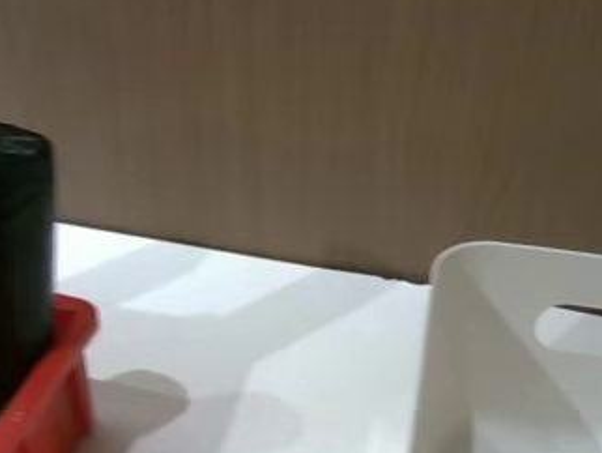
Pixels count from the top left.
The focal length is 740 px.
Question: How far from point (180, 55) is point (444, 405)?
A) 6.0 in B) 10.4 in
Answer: B

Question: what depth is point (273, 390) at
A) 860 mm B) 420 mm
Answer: B

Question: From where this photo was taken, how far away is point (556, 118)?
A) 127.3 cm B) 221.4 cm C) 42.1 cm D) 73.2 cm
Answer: C

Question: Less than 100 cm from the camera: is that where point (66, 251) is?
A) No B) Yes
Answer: B

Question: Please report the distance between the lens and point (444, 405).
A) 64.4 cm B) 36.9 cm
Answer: B

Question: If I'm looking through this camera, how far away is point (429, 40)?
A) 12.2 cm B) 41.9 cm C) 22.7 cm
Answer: B

